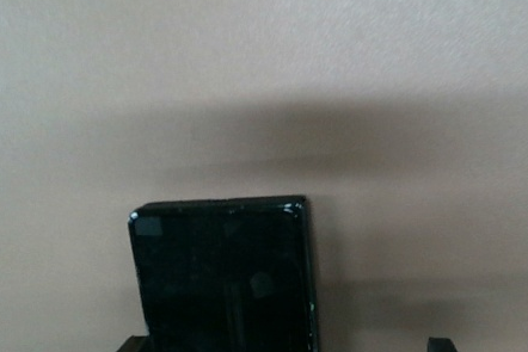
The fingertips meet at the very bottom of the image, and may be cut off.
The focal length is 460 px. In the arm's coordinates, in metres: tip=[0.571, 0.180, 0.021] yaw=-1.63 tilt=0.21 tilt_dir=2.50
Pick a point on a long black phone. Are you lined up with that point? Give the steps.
Long black phone: pixel (232, 329)
Where the gripper would land: (298, 321)
Gap right in the picture ~ -0.027 m
Gap up in the picture ~ -0.006 m
Picture right, in the arm's axes = (cos(yaw), sin(yaw)) = (cos(-1.63), sin(-1.63)) = (-0.059, -0.998)
Picture up, in the arm's axes = (-sin(yaw), cos(yaw)) = (0.998, -0.059)
Move = gap right * picture right + gap up * picture up = -0.027 * (-0.059, -0.998) + (-0.006) * (0.998, -0.059) = (-0.004, 0.027) m
Goal = tip + move = (0.571, 0.180) + (-0.004, 0.027) = (0.567, 0.207) m
Length of the move = sqrt((-0.004)**2 + 0.027**2) = 0.027 m
Lined up (within 0.02 m)? 0.027 >= 0.02, so no
